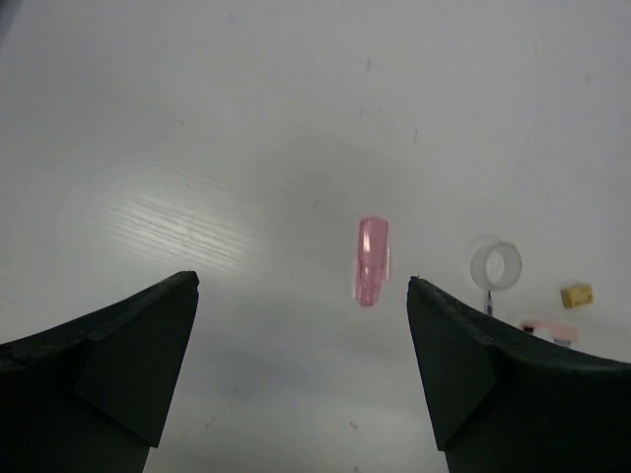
Q: What is the longest measurement of the pink pen near (373,251)?
A: I'd put the pink pen near (373,251) at 0.085 metres.
Q: What's the camera depth reading for the pink pen near (373,251)?
A: Estimated at 0.366 metres.
